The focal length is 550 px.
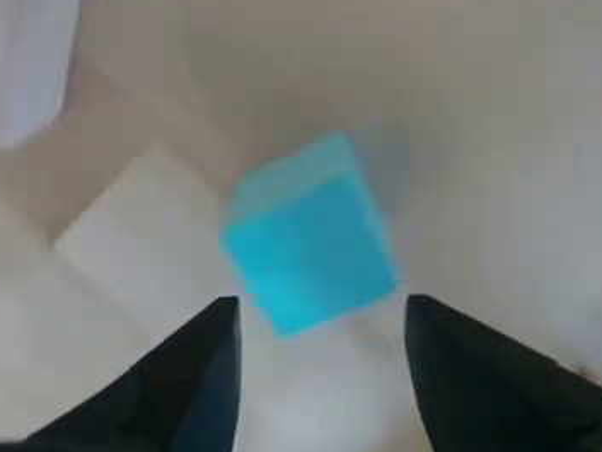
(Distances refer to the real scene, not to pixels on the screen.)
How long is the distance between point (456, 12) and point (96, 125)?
9.0cm

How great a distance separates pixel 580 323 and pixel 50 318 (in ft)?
0.51

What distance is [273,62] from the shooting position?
0.424 feet

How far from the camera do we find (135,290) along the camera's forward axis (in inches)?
6.27

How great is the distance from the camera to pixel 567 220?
14.3 cm

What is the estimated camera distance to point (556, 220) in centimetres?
14.4

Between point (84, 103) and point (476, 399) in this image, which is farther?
point (84, 103)

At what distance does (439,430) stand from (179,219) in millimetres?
88

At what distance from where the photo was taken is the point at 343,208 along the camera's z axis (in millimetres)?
105

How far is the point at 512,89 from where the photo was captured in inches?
5.11

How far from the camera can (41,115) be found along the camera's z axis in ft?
0.39

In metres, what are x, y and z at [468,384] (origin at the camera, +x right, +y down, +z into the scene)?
(0.024, 0.023, 0.079)

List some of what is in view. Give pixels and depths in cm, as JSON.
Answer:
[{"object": "small teal block", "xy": [312, 258], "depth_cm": 10.7}]

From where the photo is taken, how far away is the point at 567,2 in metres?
0.12

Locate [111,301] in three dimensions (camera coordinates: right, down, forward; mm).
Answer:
(-56, 22, 161)

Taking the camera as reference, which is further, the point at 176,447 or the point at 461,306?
the point at 461,306

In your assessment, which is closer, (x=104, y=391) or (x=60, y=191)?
(x=104, y=391)

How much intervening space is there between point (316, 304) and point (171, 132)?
60 mm
